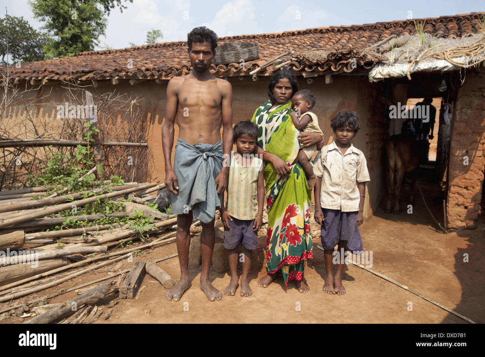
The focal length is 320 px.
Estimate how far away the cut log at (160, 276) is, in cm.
328.1
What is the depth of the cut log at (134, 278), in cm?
303.5
